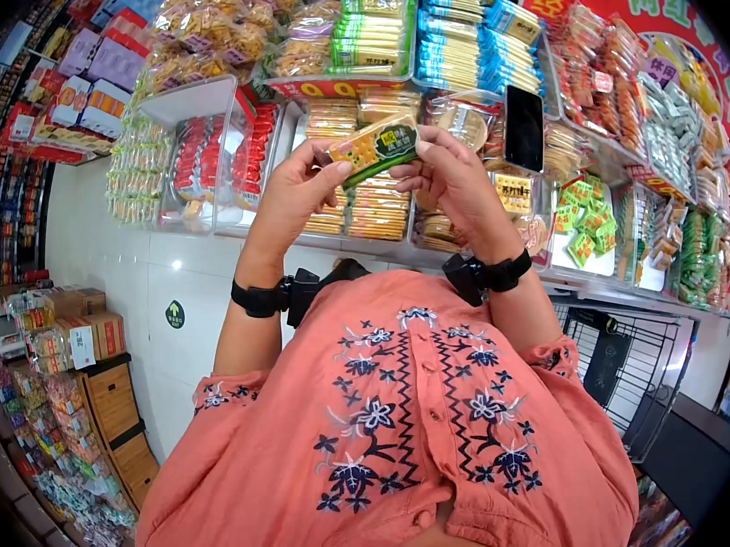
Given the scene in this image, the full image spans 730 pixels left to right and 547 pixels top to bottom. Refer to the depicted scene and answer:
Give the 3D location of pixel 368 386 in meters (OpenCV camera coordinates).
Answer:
(0.004, 0.085, 0.199)

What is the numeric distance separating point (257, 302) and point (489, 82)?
0.533m

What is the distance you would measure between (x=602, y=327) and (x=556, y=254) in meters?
0.492

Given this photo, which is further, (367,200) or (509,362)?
(367,200)

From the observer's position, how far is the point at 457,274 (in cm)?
32.8

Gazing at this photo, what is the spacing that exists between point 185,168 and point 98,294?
77.33 inches

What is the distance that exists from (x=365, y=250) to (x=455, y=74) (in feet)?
1.407

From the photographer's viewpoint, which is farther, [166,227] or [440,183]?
[166,227]

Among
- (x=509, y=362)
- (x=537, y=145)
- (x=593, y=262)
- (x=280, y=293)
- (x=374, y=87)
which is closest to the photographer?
(x=509, y=362)

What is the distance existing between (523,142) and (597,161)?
15.20 inches

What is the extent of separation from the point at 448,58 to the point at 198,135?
56.6cm

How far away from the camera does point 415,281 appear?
354 millimetres

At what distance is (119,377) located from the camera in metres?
1.350

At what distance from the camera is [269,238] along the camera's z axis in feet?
0.917

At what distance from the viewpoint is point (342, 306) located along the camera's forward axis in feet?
0.981

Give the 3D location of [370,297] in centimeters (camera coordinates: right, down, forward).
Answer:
(0.6, 2.8, 32.7)

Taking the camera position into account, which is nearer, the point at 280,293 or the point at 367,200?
the point at 280,293

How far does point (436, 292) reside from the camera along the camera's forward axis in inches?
13.97

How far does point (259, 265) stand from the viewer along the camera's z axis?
286 millimetres

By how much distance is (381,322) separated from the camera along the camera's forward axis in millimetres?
298

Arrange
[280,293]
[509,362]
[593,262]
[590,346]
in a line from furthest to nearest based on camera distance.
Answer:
[590,346] > [593,262] > [280,293] > [509,362]

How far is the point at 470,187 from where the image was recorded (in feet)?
0.868

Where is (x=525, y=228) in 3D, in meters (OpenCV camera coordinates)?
(0.295, -0.082, 0.450)
